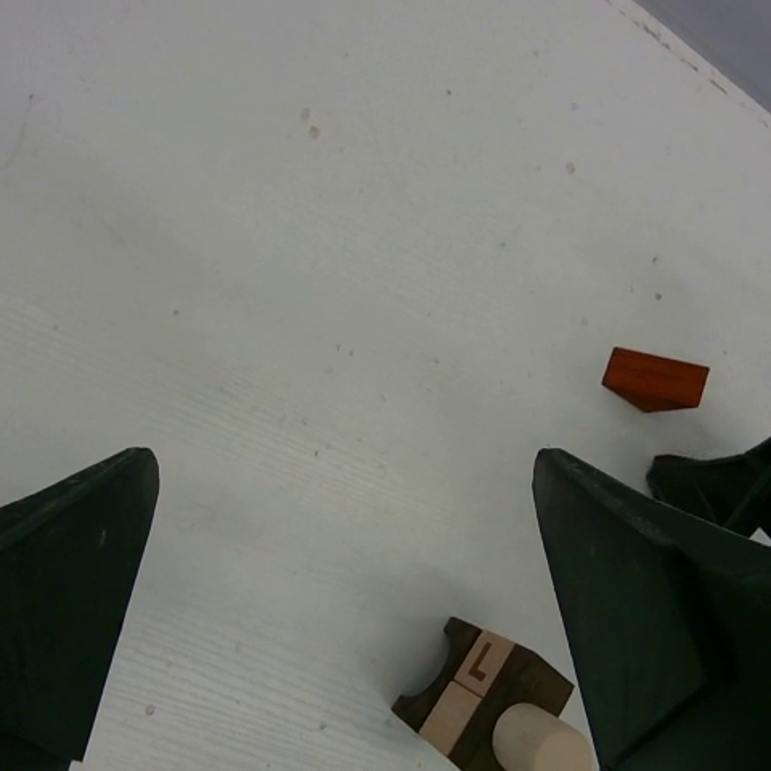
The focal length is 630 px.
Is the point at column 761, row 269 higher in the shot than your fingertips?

yes

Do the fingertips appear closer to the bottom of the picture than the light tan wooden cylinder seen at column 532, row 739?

no

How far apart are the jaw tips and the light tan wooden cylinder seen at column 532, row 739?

7.1 inches

